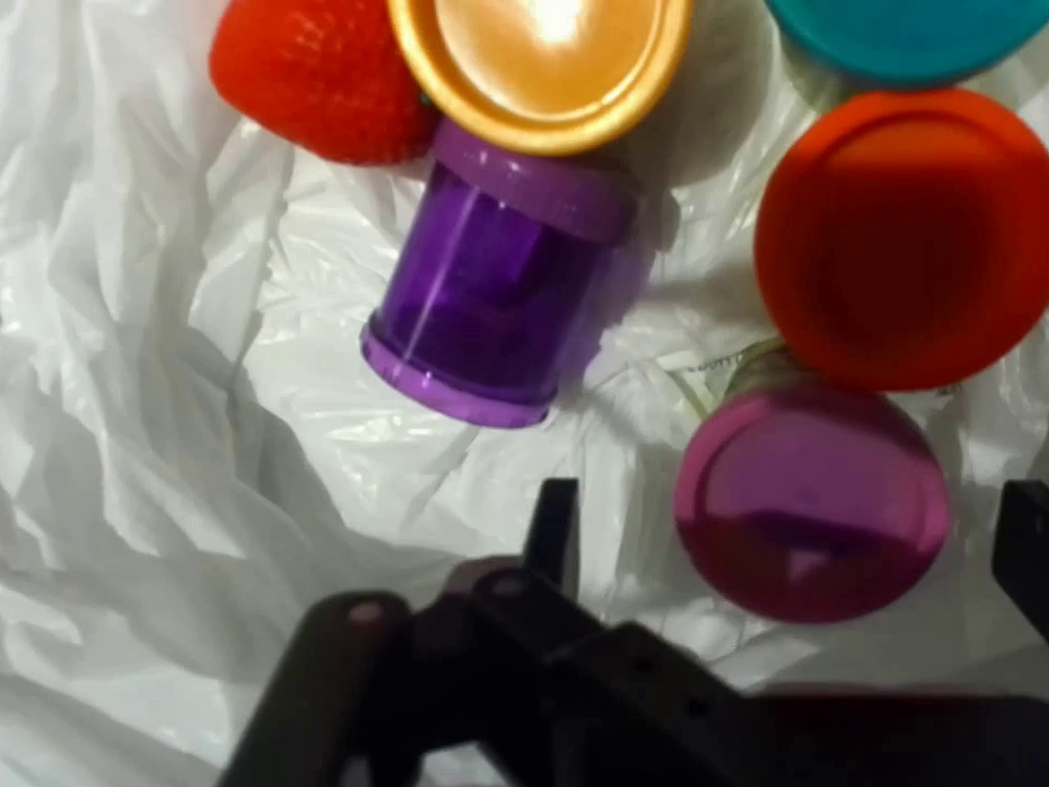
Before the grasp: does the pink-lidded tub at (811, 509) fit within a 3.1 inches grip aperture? Yes
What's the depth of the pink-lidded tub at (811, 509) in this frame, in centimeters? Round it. Roughly 16 centimeters
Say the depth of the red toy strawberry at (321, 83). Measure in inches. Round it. Roughly 6 inches
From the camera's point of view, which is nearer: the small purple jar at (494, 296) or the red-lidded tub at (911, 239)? The red-lidded tub
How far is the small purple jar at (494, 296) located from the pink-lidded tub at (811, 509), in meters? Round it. Roughly 0.08 meters
